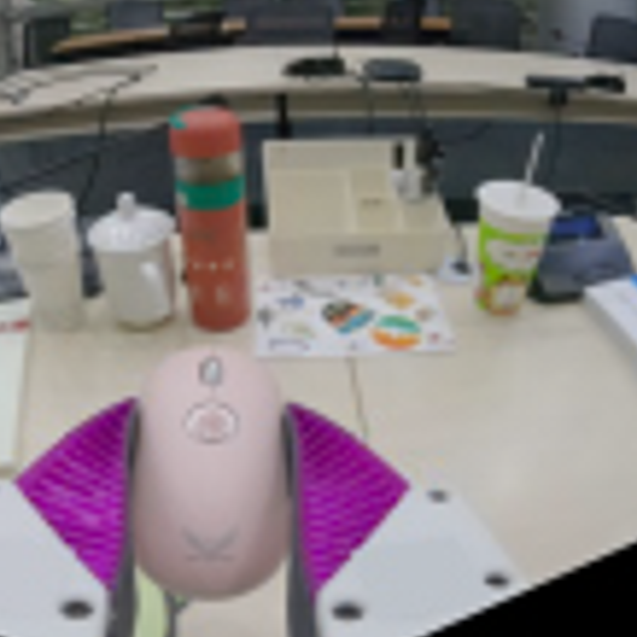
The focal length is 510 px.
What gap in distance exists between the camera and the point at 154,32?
3.00 meters

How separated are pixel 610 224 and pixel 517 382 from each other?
1.062 ft

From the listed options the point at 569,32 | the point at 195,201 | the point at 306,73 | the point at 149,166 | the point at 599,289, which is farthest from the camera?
the point at 569,32

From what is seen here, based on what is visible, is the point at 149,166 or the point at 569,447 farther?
the point at 149,166

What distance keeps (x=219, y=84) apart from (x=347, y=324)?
124.2cm

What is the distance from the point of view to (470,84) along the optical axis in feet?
4.96

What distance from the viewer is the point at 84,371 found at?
1.532 feet

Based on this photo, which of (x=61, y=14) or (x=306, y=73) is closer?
(x=306, y=73)

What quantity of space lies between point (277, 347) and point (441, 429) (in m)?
0.18

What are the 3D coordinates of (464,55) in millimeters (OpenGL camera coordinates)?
(703, 1111, -2001)

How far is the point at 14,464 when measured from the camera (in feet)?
1.19

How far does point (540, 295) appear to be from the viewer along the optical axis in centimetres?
57.3

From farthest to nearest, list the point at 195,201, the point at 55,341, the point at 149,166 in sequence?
the point at 149,166
the point at 55,341
the point at 195,201

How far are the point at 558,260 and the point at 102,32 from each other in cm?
439.4

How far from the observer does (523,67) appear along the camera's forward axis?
184.1 cm

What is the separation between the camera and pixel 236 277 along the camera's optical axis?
0.50 meters

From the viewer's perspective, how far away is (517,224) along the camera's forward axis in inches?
18.52

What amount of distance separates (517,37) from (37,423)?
327.4 cm

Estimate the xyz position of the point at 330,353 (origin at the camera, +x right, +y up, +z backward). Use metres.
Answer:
(0.012, -0.035, -0.508)

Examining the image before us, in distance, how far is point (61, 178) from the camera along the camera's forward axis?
1.80 meters

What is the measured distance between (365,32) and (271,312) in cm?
310.6

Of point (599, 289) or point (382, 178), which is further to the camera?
point (382, 178)

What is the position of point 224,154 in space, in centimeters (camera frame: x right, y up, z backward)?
(-8.0, 14.3, -42.8)
